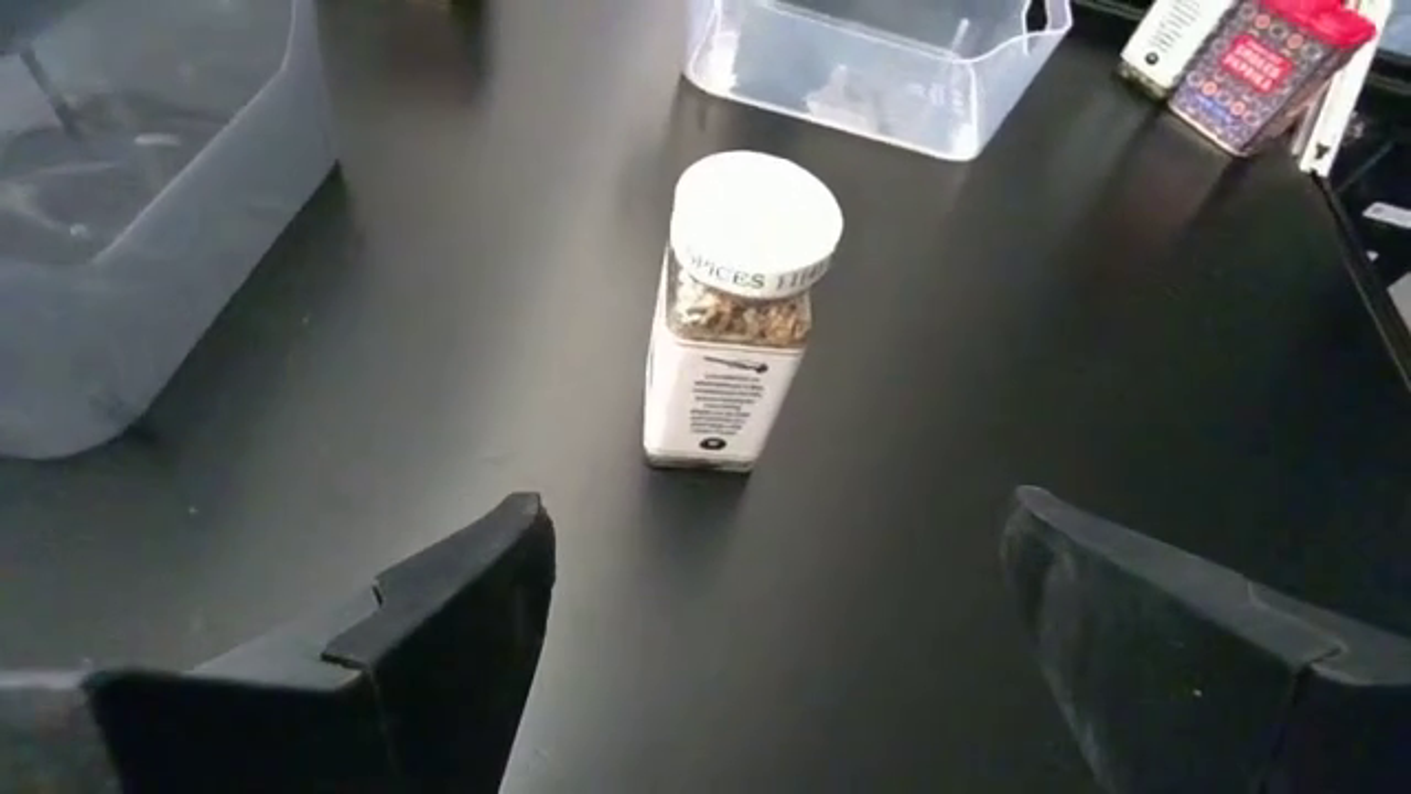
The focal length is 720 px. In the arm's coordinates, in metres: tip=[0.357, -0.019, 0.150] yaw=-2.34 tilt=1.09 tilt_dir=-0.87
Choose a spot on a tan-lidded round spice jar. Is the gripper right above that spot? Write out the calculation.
Tan-lidded round spice jar: pixel (757, 217)
Spot straight below the gripper: (667, 767)
Offset right in the image ≈ 0.003 m
Offset up in the image ≈ 0.100 m
Image right, in the arm's axes = (cos(yaw), sin(yaw)) = (cos(-2.34), sin(-2.34)) = (-0.696, -0.718)
Image up, in the arm's axes = (-sin(yaw), cos(yaw)) = (0.718, -0.696)
Move = offset right × image right + offset up × image up = 0.003 × (-0.696, -0.718) + 0.100 × (0.718, -0.696) = (0.070, -0.072) m
Target = tip + move = (0.357, -0.019) + (0.070, -0.072) = (0.427, -0.091) m
Length of the move = √(0.070² + (-0.072)²) = 0.100 m
Lined up (within 0.02 m)? 0.100 ≥ 0.02, so no
